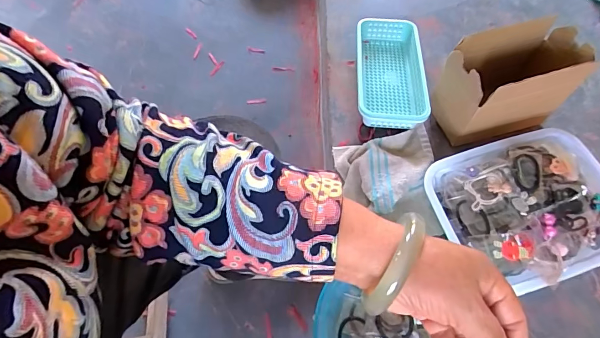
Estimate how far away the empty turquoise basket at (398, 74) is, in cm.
73.1
